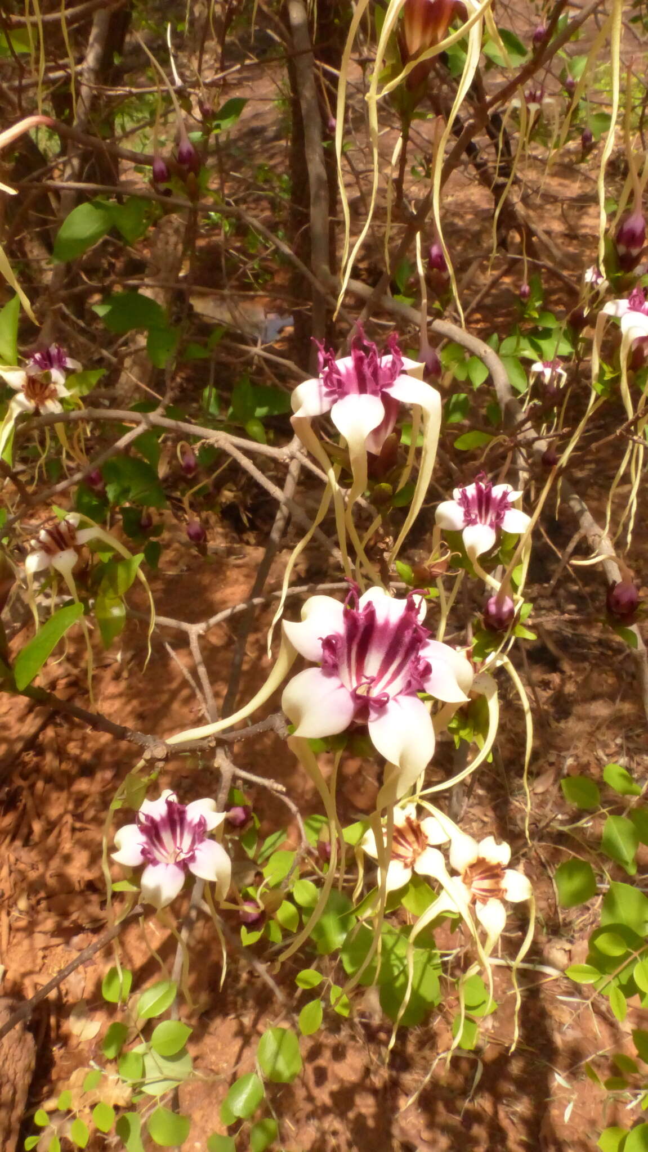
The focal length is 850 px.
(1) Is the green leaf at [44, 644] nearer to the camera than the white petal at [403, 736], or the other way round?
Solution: the white petal
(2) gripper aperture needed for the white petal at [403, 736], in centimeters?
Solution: ~1.2 centimeters
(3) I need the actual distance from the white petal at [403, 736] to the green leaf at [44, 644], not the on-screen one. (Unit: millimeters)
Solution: ~97 millimeters
